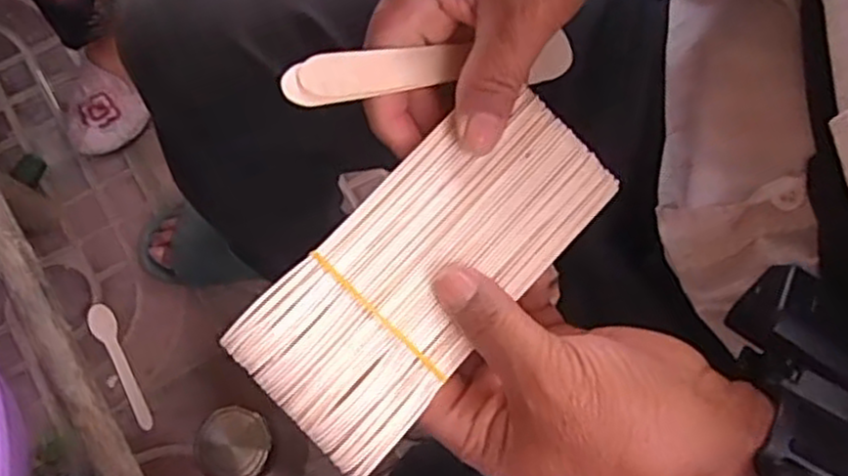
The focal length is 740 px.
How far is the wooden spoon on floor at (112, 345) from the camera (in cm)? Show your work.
Edges: (93, 304), (153, 425)
Real size ≈ 15.3 cm
Size in the image = √((153 - 93)² + (425 - 304)²) = 135 px
Depth = focal length × real size / size in the image = 740 × 15.3 / 135 = 83.9 cm
